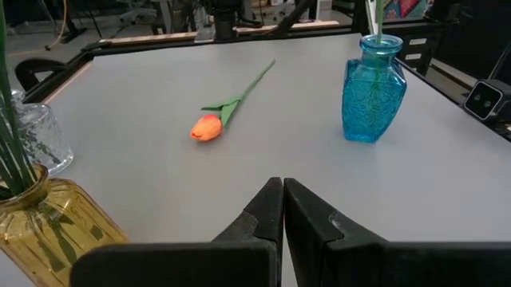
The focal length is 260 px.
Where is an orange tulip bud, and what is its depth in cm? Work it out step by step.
Pixel: (206, 130)
Endpoints: (193, 137), (219, 119)
Size in pixels = √((219 - 193)² + (137 - 119)²) = 32 px
Actual size ≈ 4.4 cm
Depth = focal length × actual size / size in pixels = 260 × 4.4 / 32 = 35.8 cm
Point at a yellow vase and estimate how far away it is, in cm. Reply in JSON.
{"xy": [56, 224], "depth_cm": 17.2}
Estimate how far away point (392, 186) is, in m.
0.290
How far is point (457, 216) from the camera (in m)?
0.256
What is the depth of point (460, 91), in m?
2.247
